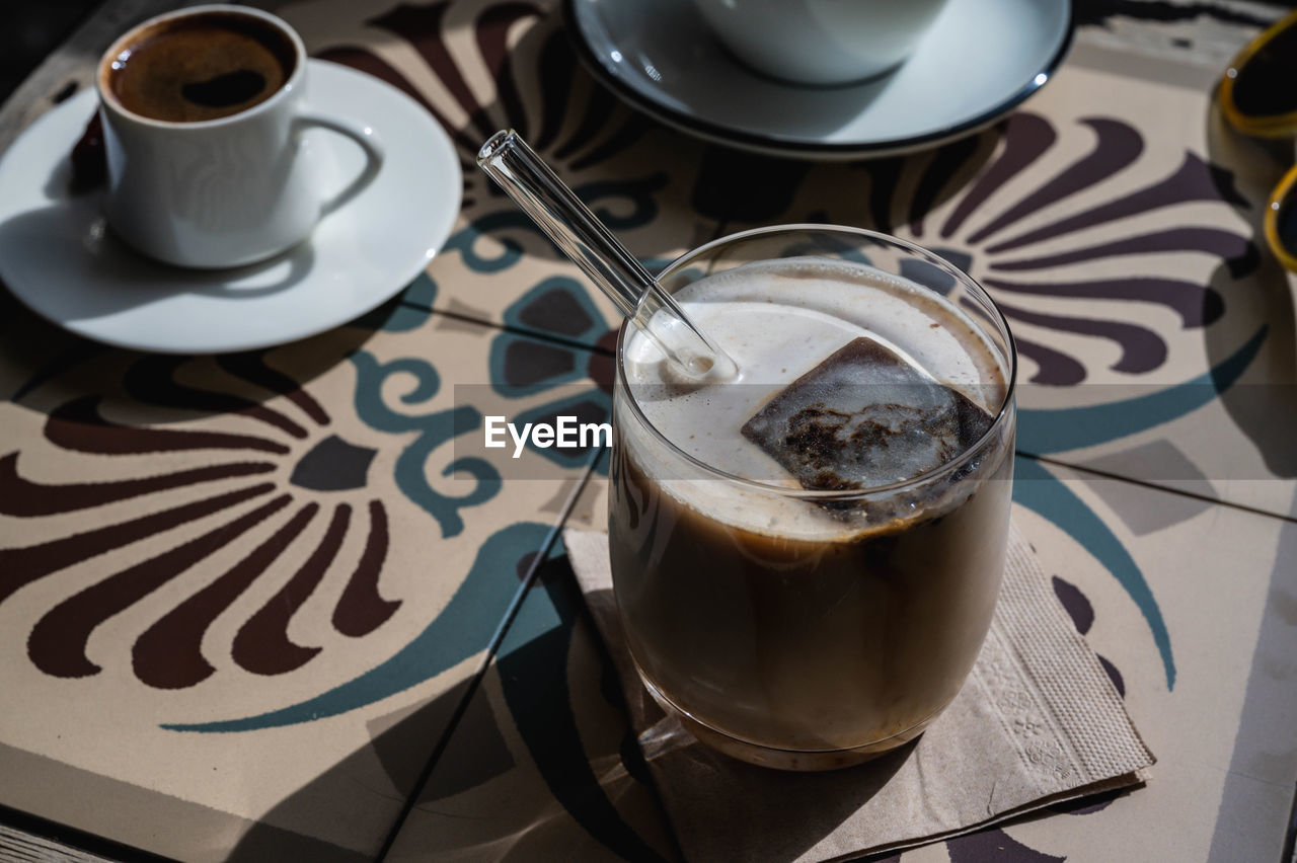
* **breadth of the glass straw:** 0.9 centimeters
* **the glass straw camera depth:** 38.0 centimeters
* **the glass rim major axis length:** 7.6 centimeters
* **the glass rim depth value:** 33.0 centimeters
